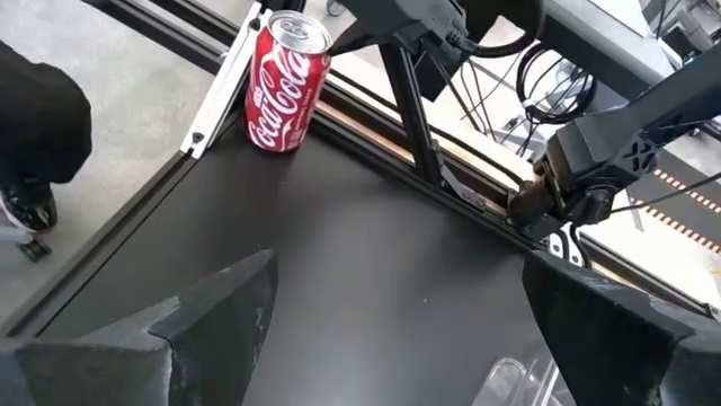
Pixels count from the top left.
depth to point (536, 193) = 16.9 inches.
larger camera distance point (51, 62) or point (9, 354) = Point (51, 62).
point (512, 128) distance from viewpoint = 86.4 inches.
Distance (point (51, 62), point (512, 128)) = 86.1 inches.
